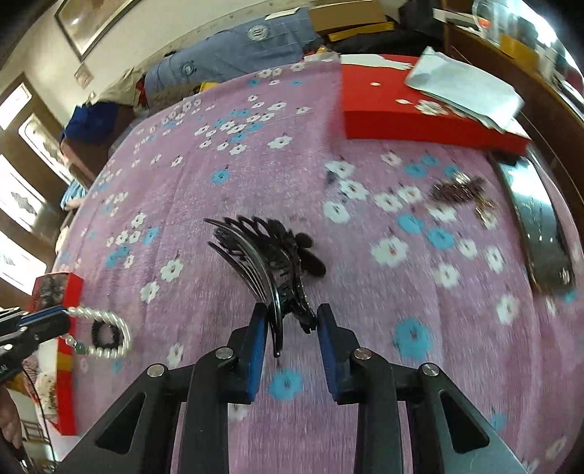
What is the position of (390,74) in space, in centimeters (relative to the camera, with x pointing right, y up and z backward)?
(13.1, 22.1, -22.9)

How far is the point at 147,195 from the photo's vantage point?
279 mm

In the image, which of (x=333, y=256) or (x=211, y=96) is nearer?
(x=333, y=256)

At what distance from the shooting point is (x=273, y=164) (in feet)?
0.759

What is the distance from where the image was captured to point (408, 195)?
0.568ft

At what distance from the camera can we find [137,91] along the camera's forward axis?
130.0 cm

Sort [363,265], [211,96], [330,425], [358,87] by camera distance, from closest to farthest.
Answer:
[330,425], [363,265], [358,87], [211,96]

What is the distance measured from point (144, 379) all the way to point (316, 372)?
0.106m

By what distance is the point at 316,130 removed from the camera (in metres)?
0.245

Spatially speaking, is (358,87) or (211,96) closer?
(358,87)

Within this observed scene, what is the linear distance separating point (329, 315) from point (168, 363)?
147 millimetres

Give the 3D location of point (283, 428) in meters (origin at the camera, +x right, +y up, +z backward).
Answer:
(-0.006, -0.124, -0.110)

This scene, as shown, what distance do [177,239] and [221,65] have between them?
4.852 feet

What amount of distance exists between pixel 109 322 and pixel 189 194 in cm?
17.9

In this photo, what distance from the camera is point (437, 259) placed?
0.142 metres

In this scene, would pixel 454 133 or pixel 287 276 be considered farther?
pixel 454 133

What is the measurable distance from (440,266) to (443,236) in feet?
0.085

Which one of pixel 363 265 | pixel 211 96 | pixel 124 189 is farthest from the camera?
pixel 211 96

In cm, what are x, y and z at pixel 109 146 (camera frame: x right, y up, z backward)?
(-140.7, 72.8, -124.7)

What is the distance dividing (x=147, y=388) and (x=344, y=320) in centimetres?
12.1

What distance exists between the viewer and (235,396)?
0.195 ft

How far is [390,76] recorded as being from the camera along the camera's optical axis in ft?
0.742

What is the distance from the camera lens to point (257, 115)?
11.89 inches
